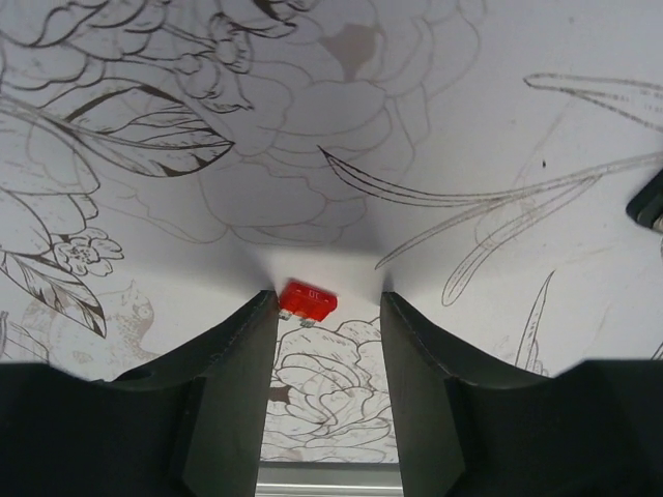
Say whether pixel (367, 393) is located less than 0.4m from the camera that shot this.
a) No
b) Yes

b

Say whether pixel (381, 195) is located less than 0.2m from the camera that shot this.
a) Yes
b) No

a

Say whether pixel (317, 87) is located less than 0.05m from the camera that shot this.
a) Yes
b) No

b

